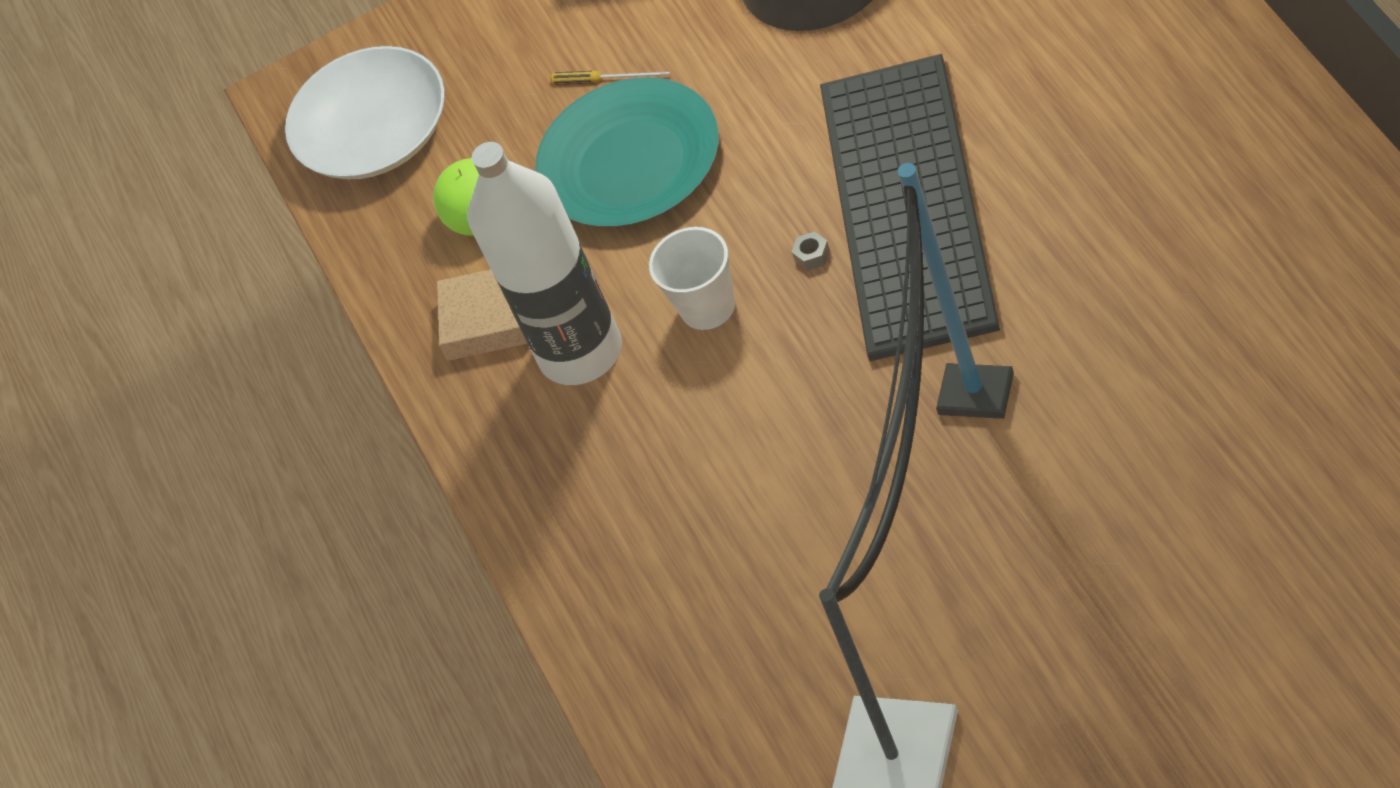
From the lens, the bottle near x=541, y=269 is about 9.9ft away.
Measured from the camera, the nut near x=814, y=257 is 10.4ft away.
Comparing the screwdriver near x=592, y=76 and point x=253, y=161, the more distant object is point x=253, y=161.
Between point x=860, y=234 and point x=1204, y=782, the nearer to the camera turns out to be point x=1204, y=782.
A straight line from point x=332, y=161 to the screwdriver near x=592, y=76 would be 1.0ft long.
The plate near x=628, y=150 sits 10.9ft from the camera.
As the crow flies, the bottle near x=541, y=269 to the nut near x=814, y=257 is 1.0ft.
